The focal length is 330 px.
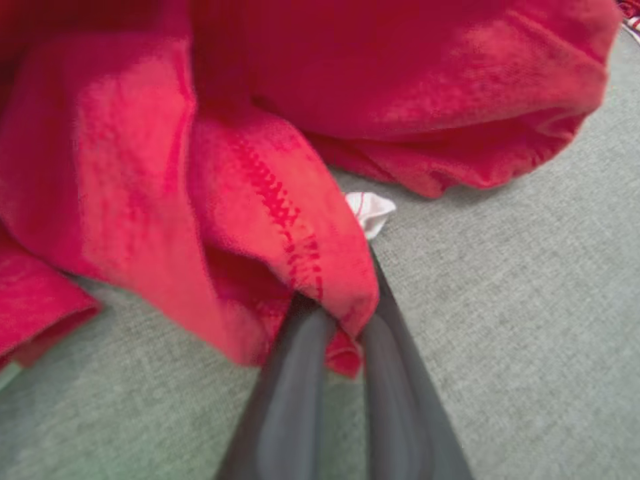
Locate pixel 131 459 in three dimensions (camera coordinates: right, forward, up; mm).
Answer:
(-41, 72, -48)

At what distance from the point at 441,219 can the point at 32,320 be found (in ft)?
0.376

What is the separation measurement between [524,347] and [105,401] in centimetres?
11.4

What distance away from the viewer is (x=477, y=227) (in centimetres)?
11.4

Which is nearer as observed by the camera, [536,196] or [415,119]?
[415,119]

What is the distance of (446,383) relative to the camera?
3.52 inches

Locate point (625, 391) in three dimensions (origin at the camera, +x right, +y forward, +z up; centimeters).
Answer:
(9.9, 9.9, -5.0)

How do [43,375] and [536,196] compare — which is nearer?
[43,375]

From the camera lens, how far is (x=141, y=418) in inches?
2.96

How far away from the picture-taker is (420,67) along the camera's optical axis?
0.266 ft

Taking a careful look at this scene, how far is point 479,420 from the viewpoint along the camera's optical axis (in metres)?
0.087

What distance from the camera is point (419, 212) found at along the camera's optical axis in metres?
0.112

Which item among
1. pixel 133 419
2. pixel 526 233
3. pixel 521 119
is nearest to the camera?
pixel 133 419

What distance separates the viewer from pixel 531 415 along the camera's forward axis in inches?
3.55

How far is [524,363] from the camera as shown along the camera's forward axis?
9.6 centimetres

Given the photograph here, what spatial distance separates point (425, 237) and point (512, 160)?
0.121 ft

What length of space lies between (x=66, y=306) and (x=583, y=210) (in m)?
0.176
